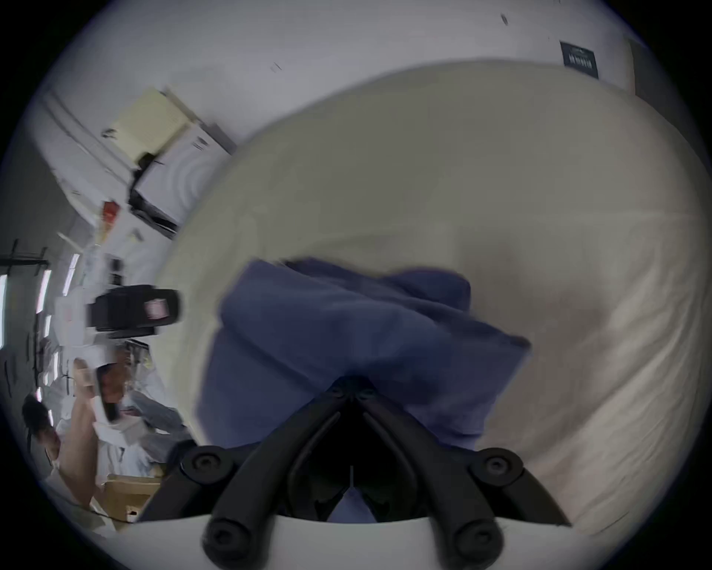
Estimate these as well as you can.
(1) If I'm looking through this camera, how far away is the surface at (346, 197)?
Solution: From the lens, the surface at (346, 197) is about 21.2 cm away.
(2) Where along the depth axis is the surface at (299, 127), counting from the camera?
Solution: As far as I can tell, the surface at (299, 127) is 46.6 cm from the camera.
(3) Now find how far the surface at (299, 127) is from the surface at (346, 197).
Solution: The real-world distance between the surface at (346, 197) and the surface at (299, 127) is approximately 45.4 cm.
